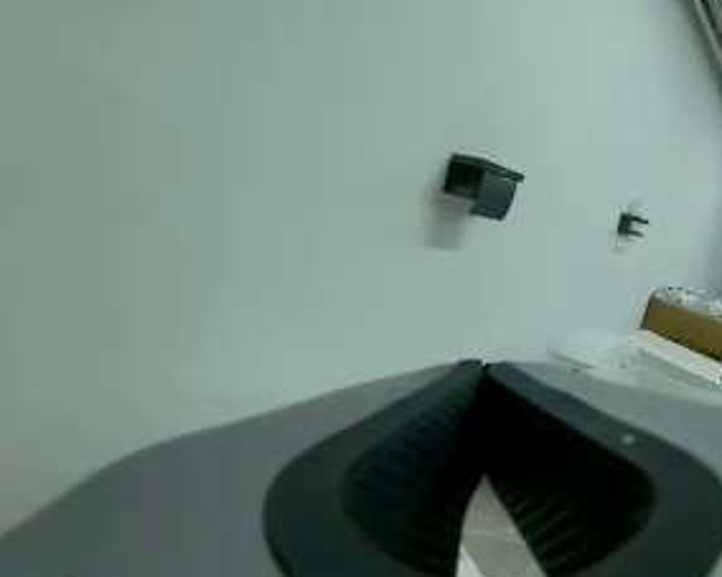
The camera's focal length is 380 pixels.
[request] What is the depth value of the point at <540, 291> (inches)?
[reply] 48.7
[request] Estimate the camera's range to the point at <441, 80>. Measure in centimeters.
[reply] 76.7
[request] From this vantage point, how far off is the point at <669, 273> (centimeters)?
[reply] 201.5
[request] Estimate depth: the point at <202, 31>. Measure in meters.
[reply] 0.543
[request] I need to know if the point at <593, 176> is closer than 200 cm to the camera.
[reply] Yes
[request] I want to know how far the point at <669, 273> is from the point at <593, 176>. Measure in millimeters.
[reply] 1455
